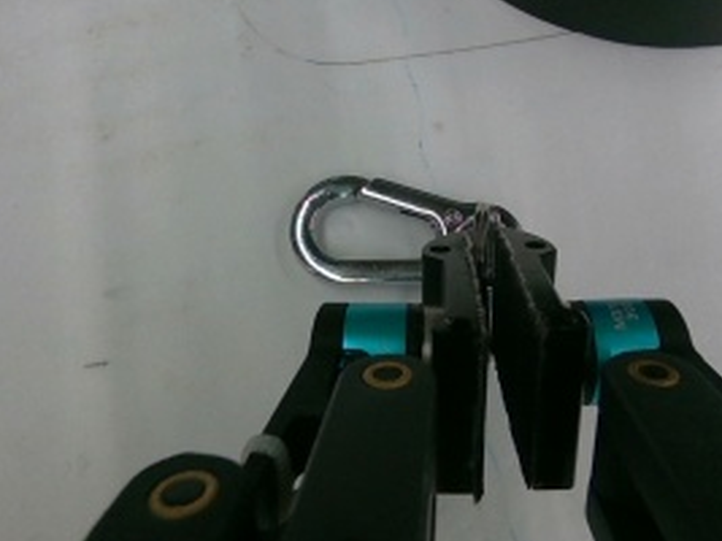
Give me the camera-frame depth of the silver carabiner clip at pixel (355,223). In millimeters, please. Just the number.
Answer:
130
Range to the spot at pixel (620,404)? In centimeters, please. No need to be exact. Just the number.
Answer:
6
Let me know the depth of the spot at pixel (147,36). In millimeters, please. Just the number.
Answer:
140
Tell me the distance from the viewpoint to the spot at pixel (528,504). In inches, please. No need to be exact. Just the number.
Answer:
5
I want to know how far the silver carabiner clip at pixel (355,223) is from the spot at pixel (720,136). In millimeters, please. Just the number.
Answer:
88
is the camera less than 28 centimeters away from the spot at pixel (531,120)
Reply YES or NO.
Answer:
YES.
